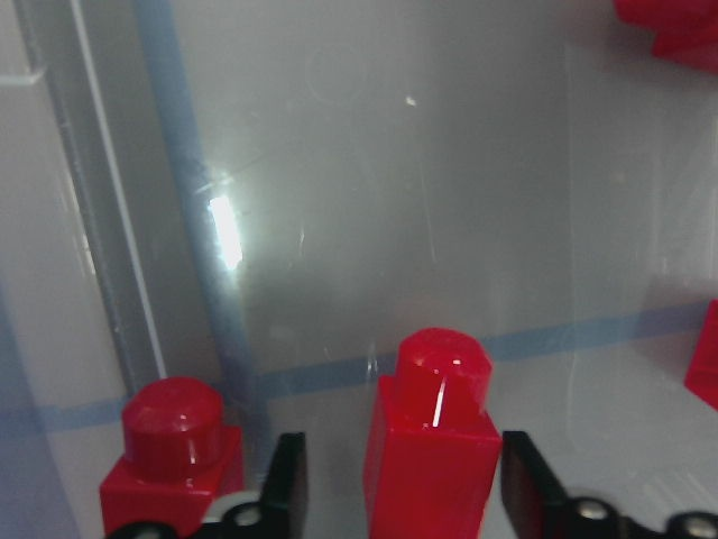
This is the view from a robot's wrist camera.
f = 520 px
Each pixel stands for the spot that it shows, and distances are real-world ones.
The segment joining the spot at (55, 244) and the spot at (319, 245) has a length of 3.1 inches.
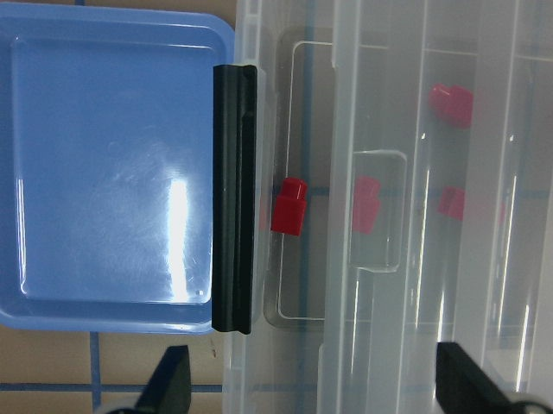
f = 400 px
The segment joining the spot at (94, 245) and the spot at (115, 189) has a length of 2.7 inches.
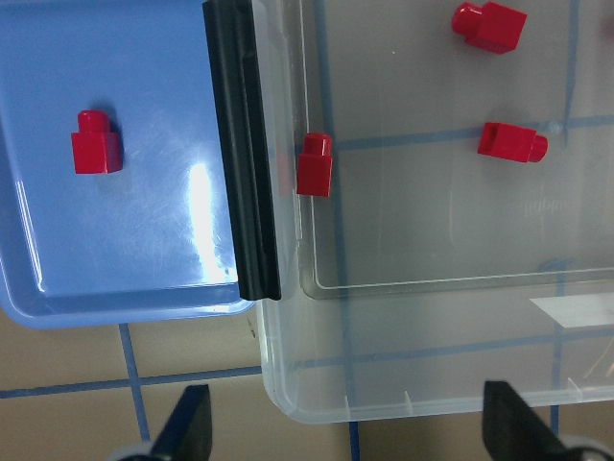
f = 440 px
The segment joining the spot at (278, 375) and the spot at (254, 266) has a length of 3.3 inches.
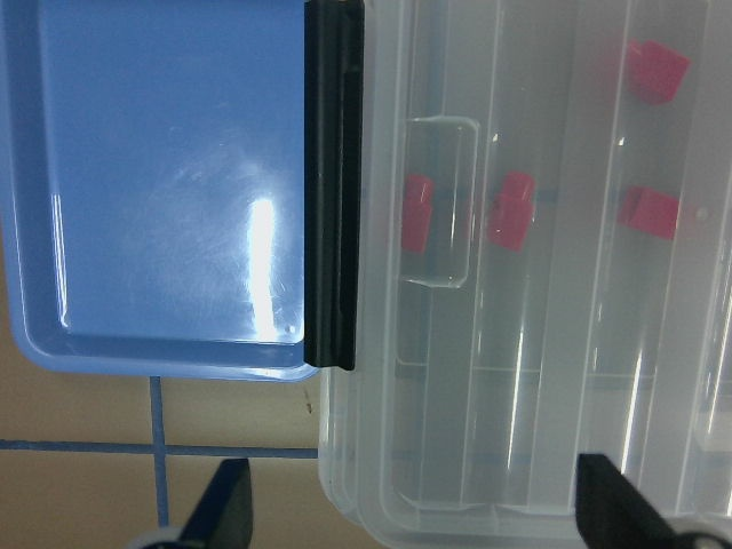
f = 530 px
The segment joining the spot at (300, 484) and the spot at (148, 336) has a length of 7.6 inches.
